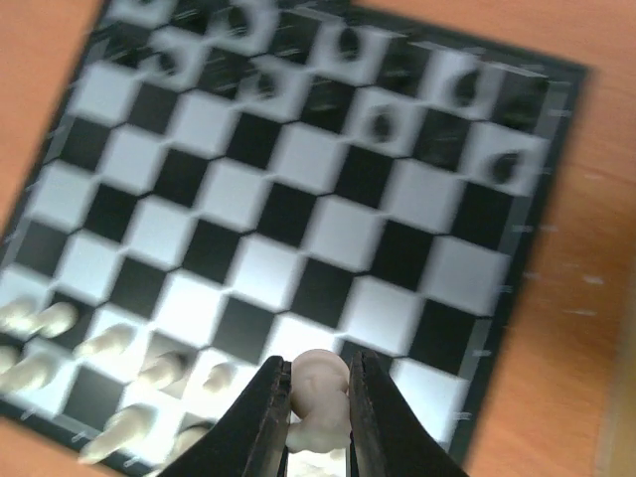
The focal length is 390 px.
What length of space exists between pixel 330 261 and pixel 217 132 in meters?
0.094

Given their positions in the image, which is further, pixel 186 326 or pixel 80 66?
pixel 80 66

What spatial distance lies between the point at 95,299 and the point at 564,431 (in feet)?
0.833

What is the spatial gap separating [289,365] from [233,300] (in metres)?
0.118

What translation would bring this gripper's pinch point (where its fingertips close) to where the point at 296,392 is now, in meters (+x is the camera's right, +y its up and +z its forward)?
(-0.007, -0.004, -0.003)

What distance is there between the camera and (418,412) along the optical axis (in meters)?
0.187

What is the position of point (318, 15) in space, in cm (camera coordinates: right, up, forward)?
(0.0, 12.3, 21.5)

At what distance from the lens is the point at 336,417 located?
0.272ft

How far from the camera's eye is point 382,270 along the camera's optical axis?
0.643ft

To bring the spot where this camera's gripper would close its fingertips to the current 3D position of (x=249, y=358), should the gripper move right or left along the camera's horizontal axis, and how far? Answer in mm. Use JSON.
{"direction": "left", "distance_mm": 36}

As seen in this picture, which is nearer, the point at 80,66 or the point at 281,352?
the point at 281,352

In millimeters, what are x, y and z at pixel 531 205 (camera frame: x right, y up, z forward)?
(107, 16, 193)

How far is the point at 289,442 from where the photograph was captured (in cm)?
8.4

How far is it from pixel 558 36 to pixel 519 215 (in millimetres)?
111

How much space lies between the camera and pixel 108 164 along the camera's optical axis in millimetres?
218

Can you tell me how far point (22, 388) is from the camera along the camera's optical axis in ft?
0.655

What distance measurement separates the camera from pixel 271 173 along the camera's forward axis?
20.7 centimetres

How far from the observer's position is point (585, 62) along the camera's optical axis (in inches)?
8.41

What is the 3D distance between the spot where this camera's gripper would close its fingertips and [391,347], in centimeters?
10.4

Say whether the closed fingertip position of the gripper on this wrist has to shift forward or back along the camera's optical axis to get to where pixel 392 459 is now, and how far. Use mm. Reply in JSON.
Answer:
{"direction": "back", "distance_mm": 44}

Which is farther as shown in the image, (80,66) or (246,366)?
(80,66)

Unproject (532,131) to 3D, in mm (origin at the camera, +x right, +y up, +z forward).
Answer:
(109, 53, 196)

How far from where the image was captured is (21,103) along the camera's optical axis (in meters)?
0.246

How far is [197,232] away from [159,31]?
121 mm

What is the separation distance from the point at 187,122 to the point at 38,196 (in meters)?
0.097
